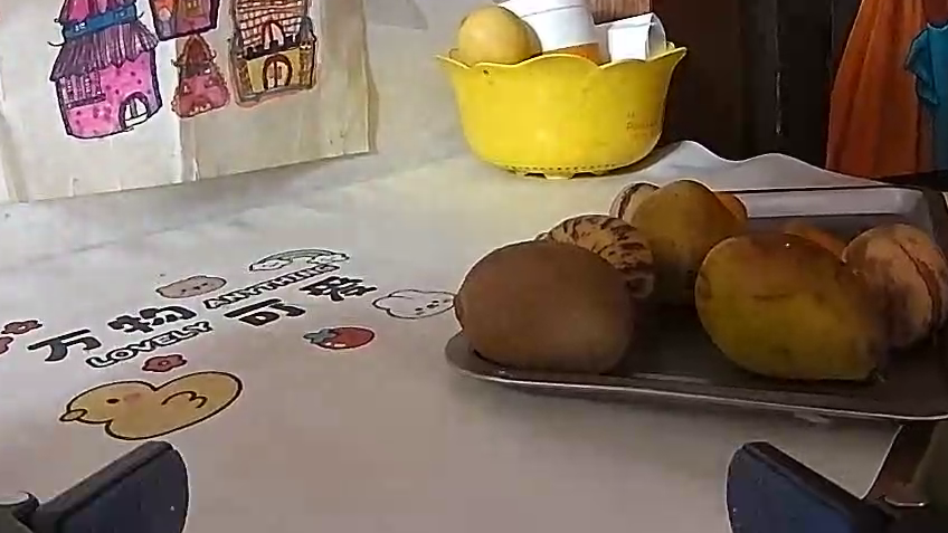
What is the depth value of the yellow bowl? Tell me briefly.
Depth: 0.625 m.
From this vantage point, how far off is the round yellow fruit? Answer in a sentence.
That's 0.612 m.
Estimate the distance between the camera and the yellow mango. Tell me briefly.
Depth: 0.263 m.
Looking at the picture, what's the actual width of the brown kiwi? Answer in a sentence.
I'd say 0.066 m.
